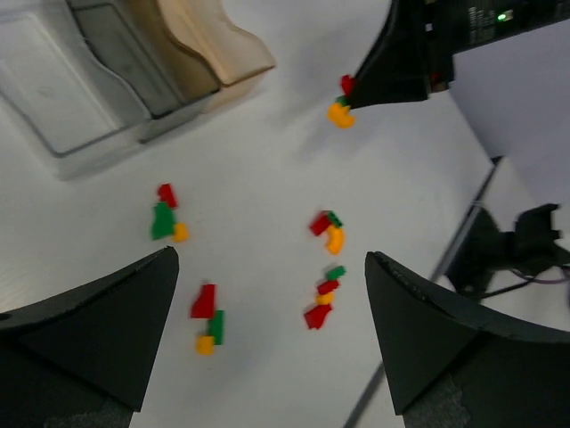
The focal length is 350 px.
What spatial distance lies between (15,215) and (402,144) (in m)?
0.524

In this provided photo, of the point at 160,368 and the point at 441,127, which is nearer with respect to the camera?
the point at 160,368

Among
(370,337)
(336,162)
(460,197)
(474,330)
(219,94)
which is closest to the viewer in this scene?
(474,330)

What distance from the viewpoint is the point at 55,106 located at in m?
0.309

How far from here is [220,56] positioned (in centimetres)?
42.0

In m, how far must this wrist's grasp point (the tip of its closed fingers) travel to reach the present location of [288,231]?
0.264

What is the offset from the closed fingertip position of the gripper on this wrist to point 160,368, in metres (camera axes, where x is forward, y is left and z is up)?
(0.156, 0.103, -0.117)

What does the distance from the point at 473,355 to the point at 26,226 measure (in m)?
0.323

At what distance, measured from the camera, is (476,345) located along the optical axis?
0.065 meters

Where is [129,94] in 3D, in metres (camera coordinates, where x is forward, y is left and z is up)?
(0.288, 0.128, 0.101)

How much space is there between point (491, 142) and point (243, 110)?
605 millimetres

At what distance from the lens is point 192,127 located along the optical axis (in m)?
0.379

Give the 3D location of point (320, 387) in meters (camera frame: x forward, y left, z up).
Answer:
(0.386, -0.040, -0.191)

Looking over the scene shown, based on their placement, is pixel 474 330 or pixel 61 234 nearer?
pixel 474 330

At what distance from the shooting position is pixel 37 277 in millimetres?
274

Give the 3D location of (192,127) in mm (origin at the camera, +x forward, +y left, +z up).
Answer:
(379, 99, 96)

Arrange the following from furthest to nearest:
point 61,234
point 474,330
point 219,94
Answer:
point 219,94, point 61,234, point 474,330

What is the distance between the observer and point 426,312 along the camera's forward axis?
87 mm

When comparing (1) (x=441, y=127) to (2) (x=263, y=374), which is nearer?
(2) (x=263, y=374)

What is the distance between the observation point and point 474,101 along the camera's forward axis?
2.386 feet

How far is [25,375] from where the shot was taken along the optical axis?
0.210 ft

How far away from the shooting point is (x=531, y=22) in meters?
0.261

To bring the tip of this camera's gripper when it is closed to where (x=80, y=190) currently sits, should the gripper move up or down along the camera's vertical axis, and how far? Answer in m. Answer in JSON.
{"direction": "up", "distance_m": 0.040}

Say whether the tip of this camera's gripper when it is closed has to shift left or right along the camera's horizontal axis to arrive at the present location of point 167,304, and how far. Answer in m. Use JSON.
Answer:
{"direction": "left", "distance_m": 0.041}

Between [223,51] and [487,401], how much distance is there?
0.435 m

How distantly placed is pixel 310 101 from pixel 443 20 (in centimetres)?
24.2
